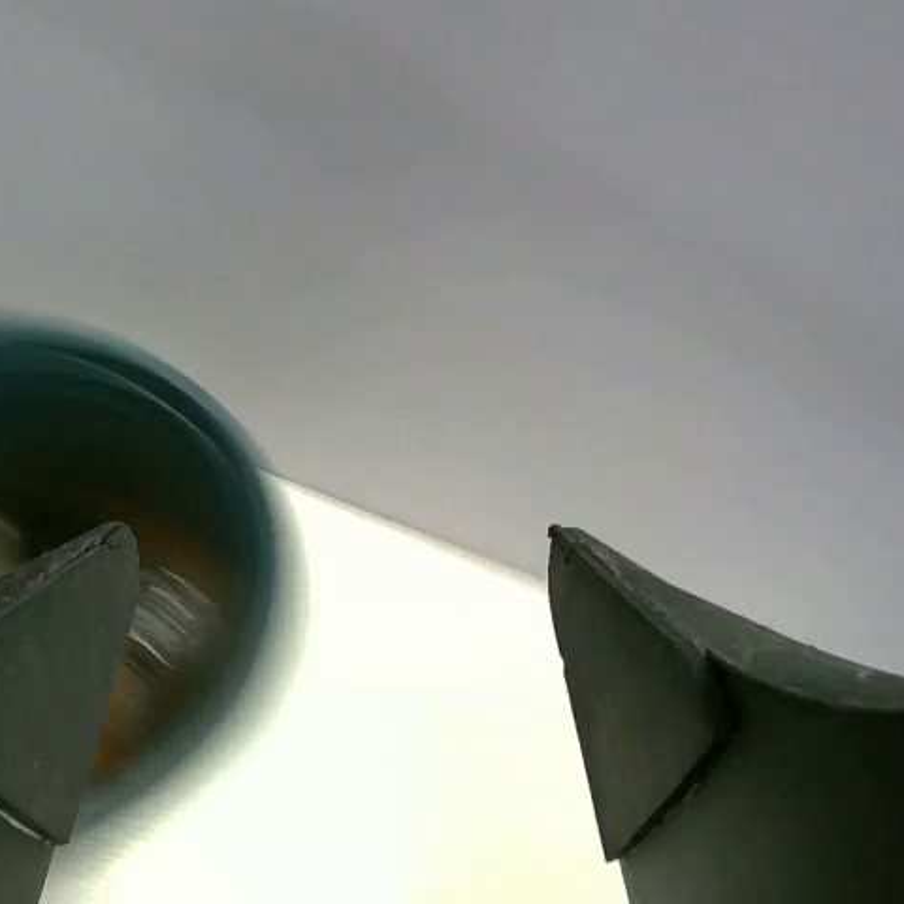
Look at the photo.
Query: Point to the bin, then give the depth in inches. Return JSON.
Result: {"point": [232, 481], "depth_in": 13.6}
